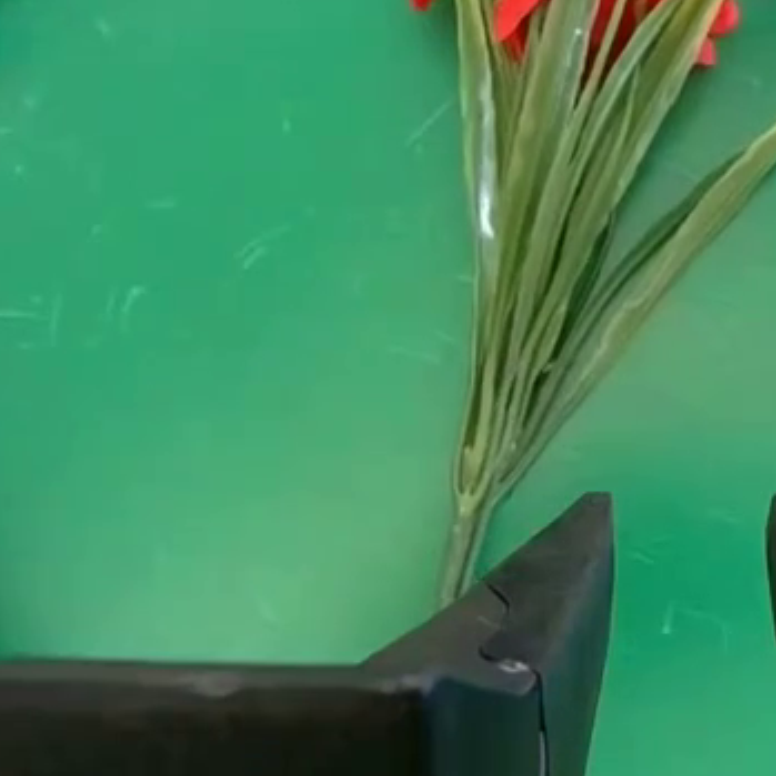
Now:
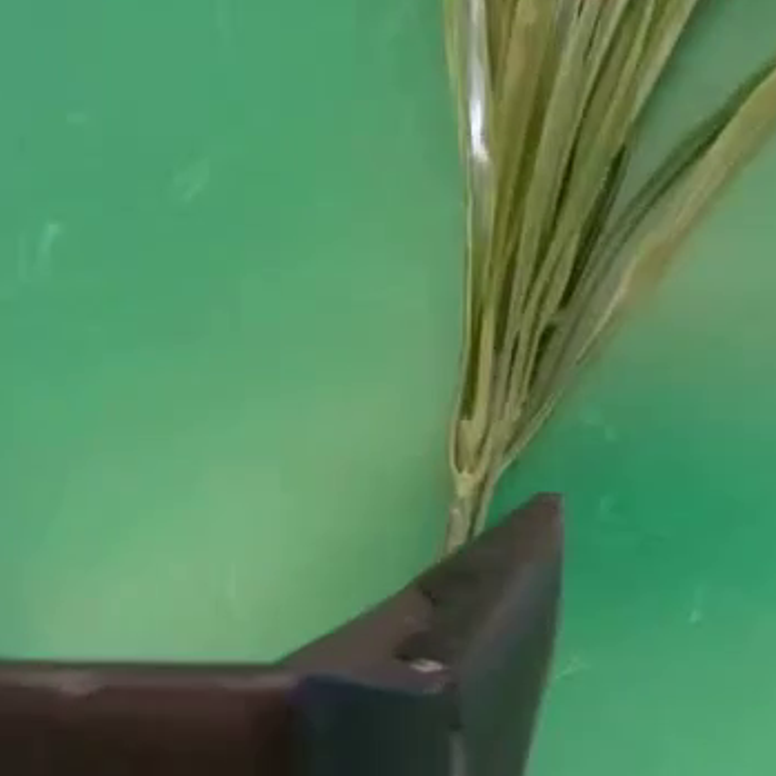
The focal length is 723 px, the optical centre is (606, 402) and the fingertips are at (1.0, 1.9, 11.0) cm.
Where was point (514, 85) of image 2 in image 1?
[515, 179]
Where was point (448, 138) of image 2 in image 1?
[459, 224]
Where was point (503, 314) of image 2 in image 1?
[502, 362]
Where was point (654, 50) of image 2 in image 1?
[631, 151]
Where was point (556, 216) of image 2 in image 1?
[550, 279]
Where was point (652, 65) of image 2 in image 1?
[630, 162]
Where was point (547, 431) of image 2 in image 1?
[539, 464]
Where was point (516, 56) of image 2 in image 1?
[518, 156]
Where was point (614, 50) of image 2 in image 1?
[598, 151]
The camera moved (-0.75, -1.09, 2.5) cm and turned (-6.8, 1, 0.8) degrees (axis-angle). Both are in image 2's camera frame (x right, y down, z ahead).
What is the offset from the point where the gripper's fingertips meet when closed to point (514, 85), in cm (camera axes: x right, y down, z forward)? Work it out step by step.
Match in image 1: (515, 179)
Lens distortion: small
Corrected for the turn = (515, 179) rotated by (6.8, -1, -0.8) degrees = (494, 82)
Shift in x = 494 - 514 = -20 px
Pixels from centre = 494 - 606 = -112 px
Depth = (focal length * move right - pixels from centre * move ahead) / shift = (723 * (-0.75) - (-112) * 2.5) / (-20) = (-542.25 - (-280)) / (-20) = -262.25 / (-20) = 13.1 cm
Right of the camera = (x - centre x) * depth / focal length = (514 - 606) * 13.1 / 723 = -1.7 cm
Down from the camera = (y - centre y) * depth / focal length = (85 - 402) * 13.1 / 723 = -5.7 cm
From the fingertips = (right, down, depth) - fingertips = (-1.7, -5.7, 13.1) - (1.0, 1.9, 11.0) = (-2.7, -7.6, 2.1) cm
Between the fingers? no
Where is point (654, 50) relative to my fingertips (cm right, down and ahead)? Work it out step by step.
Match in image 1: (631, 151)
Lens distortion: small
Corrected for the turn = (631, 151) rotated by (6.8, -1, -0.8) degrees = (615, 50)
Shift in x = 615 - 654 = -39 px
Pixels from centre = 615 - 606 = 9 px
Depth = (focal length * move right - pixels from centre * move ahead) / shift = (723 * (-0.75) - 9 * 2.5) / (-39) = (-542.25 - 22.5) / (-39) = -564.75 / (-39) = 14.5 cm
Right of the camera = (x - centre x) * depth / focal length = (654 - 606) * 14.5 / 723 = 1.0 cm
Down from the camera = (y - centre y) * depth / focal length = (50 - 402) * 14.5 / 723 = -7.1 cm
From the fingertips = (right, down, depth) - fingertips = (1.0, -7.1, 14.5) - (1.0, 1.9, 11.0) = (0.0, -9.0, 3.5) cm
Between the fingers? no
